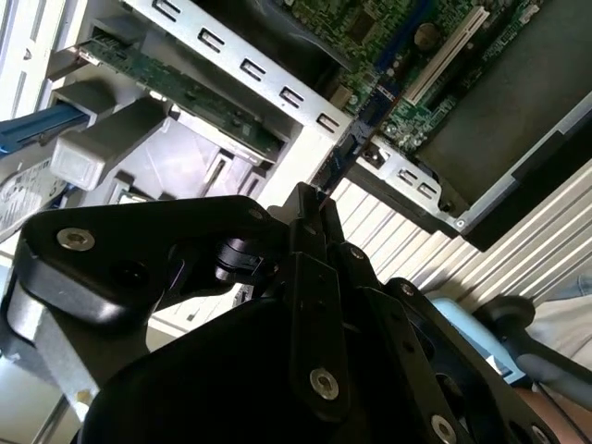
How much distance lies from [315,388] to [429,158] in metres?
0.31

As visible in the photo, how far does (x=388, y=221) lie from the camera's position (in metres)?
0.41

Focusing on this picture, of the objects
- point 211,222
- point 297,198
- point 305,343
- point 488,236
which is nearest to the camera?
point 305,343

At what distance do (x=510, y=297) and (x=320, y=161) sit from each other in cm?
31.6

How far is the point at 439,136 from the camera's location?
1.102ft

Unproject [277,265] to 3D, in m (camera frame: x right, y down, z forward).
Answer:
(-0.005, 0.014, 0.112)

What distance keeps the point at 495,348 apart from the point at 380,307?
18.20 inches

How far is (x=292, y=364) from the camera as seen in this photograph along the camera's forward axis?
64 mm

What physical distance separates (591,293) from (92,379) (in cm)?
87.0

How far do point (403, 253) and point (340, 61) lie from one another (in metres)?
0.29

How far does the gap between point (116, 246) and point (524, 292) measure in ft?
1.71

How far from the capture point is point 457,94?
1.074 ft

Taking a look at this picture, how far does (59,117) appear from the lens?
0.29 m

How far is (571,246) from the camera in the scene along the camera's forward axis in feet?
1.42

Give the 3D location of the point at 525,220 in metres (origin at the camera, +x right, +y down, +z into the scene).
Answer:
(0.262, -0.001, 0.411)

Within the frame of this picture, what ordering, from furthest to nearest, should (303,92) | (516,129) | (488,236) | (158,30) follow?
(158,30), (516,129), (488,236), (303,92)

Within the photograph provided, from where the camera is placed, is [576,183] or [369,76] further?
[576,183]

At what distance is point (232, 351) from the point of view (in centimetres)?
7.1

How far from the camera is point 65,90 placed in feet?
1.00

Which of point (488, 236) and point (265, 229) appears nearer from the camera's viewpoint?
point (265, 229)

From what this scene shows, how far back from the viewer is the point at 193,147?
0.36 metres

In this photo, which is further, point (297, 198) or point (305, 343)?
point (297, 198)

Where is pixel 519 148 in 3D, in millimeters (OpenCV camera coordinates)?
(151, -49, 244)
